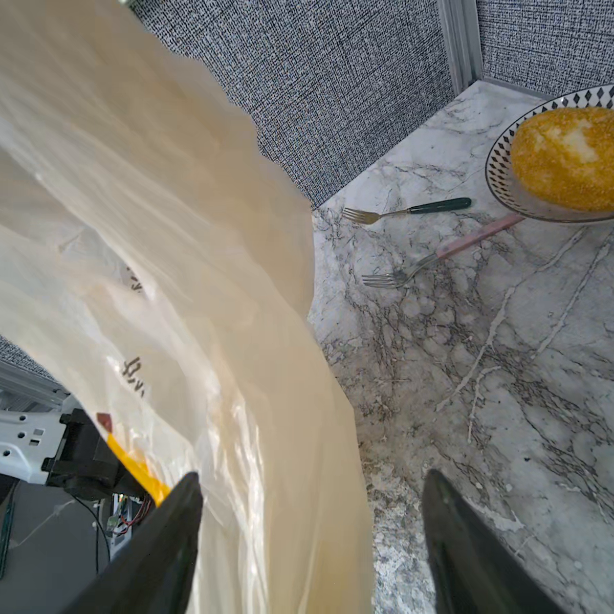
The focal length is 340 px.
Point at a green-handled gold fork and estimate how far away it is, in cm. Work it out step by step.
Position in the image: (356, 216)
Endpoints: (343, 217), (470, 206)
Span in the image = √((470 − 343)² + (217 − 206)²) = 127 px
Actual span ≈ 20.5 cm
Depth = focal length × actual span / span in the image = 340 × 20.5 / 127 = 54.9 cm
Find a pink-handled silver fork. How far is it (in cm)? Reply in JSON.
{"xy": [394, 280], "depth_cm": 48.7}
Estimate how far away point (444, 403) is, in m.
0.37
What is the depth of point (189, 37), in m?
0.49
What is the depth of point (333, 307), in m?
0.52
